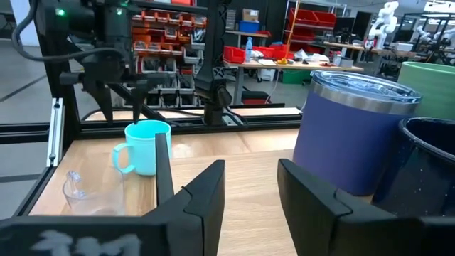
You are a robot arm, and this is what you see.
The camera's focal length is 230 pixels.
Operator: In comparison to the cyan handled mug, how is the green cup placed relative to the camera: closer or farther?
1. farther
2. closer
Robot: 2
Operator: Is the handle to the right of the green cup or to the left of it, in the image?
1. right
2. left
Robot: 2
Operator: Which is it in the photo: is the green cup to the left or to the right of the cyan handled mug?
1. right
2. left
Robot: 1
Operator: is the handle closer to the camera than the green cup or farther? select one please
1. closer
2. farther
Robot: 2
Operator: Compared to the cyan handled mug, which way vertically is the handle in the image, down or up?
1. up
2. down
Robot: 2
Operator: To head to the cyan handled mug, should the green cup move down or up in the image?
1. down
2. up
Robot: 1
